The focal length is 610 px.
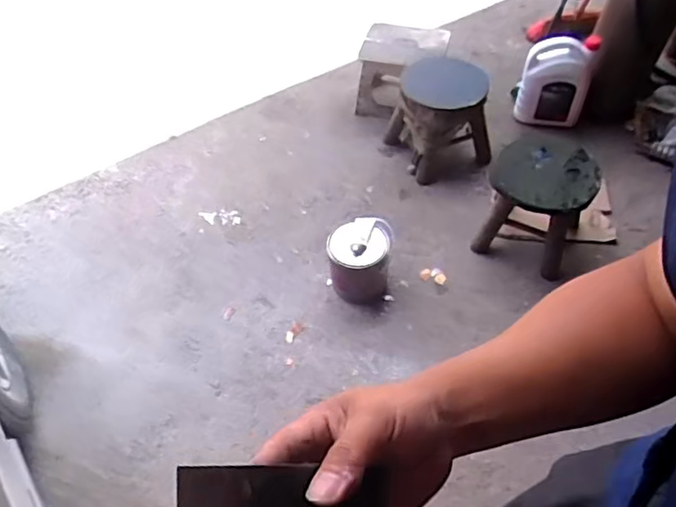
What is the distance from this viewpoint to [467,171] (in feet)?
6.482

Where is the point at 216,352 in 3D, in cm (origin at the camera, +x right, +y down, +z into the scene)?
(-31.1, 25.3, 155.1)

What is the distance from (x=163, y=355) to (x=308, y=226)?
56.2 cm

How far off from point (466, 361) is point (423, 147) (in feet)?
5.024

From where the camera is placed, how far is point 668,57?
2038 mm

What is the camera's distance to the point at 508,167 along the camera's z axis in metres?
1.581

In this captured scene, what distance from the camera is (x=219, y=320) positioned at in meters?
1.623

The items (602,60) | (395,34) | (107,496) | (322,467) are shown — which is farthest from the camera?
(395,34)

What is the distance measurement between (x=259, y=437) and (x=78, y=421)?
433mm

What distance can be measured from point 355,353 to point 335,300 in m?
0.172

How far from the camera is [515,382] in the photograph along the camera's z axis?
1.313 feet

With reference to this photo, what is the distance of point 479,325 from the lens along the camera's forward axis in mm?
1581

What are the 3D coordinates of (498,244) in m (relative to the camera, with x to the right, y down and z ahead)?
(0.462, -0.027, 1.754)

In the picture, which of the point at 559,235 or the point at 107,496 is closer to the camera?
the point at 107,496

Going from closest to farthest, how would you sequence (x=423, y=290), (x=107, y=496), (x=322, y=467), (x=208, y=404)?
1. (x=322, y=467)
2. (x=107, y=496)
3. (x=208, y=404)
4. (x=423, y=290)

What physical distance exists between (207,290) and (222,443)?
0.434 meters

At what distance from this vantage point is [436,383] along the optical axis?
391 mm

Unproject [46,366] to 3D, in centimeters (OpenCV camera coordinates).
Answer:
(-73.9, 28.7, 154.1)

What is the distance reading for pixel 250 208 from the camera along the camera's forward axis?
1884mm

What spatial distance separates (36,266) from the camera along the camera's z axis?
5.854 feet

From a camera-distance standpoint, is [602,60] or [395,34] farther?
[395,34]

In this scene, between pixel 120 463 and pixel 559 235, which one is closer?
pixel 120 463

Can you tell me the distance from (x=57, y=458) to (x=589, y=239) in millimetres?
1536
